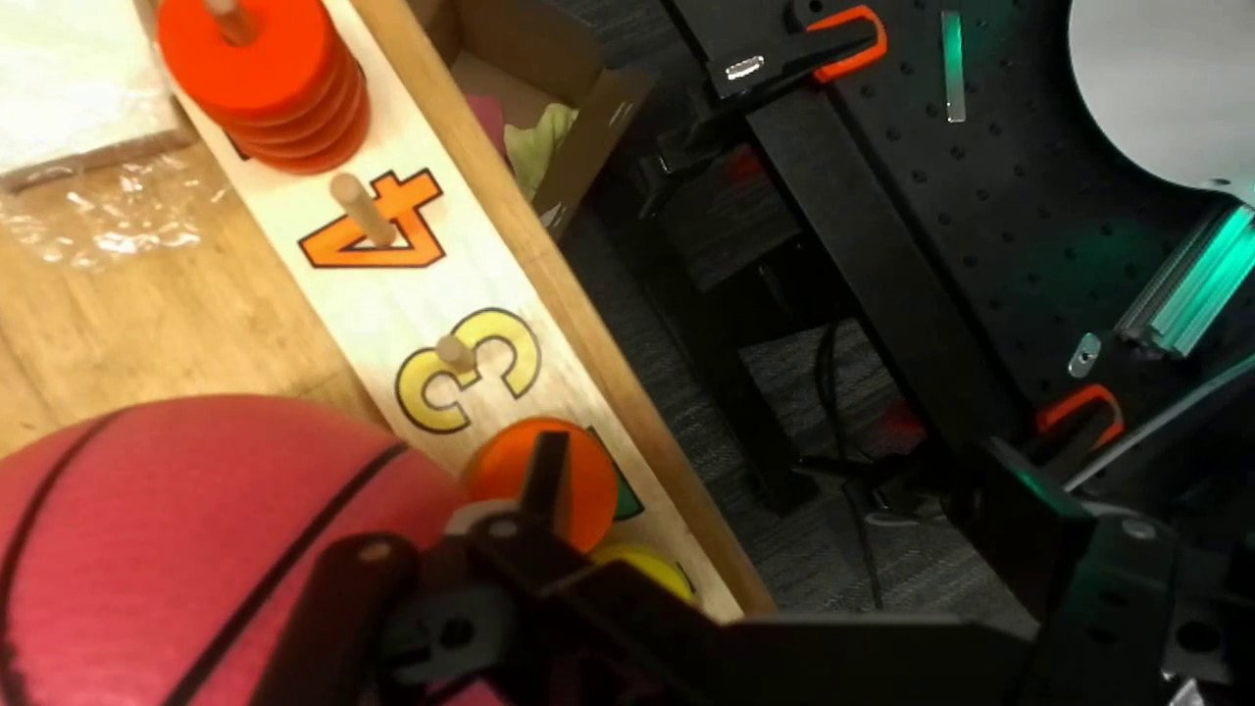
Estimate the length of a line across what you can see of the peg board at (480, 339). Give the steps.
Real size ≈ 5.3 cm
Edge pixels: (379, 405), (540, 301)
Size in the image = √((540 - 379)² + (405 - 301)²) = 192 px
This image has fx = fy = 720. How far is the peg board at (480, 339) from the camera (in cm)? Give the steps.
Distance from the camera = focal length · real size / size in the image = 720 · 5.3 / 192 = 19.9 cm
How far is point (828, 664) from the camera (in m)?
0.088
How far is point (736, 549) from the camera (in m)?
0.216
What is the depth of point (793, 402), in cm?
117.5
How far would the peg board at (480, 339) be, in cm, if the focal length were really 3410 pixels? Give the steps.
Distance from the camera = focal length · real size / size in the image = 3410 · 5.3 / 192 = 94.1 cm
